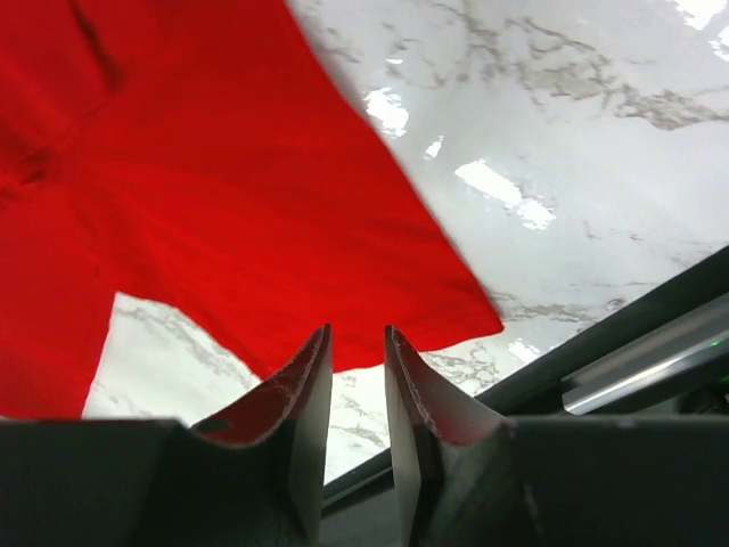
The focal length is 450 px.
Q1. Estimate how far from the lens the surface at column 604, row 193 is.
A1. 16.1cm

Q2. depth from camera for the surface at column 295, row 301
A2. 23.8cm

Q3. Which is the closer of the two, the surface at column 108, row 117 or the surface at column 582, row 95?
A3. the surface at column 582, row 95

Q4. hey which is further back, the surface at column 435, row 76 or the surface at column 590, row 290
A4. the surface at column 590, row 290

Q5. Need depth of the surface at column 574, row 386 from the camera.
A5. 23.5cm

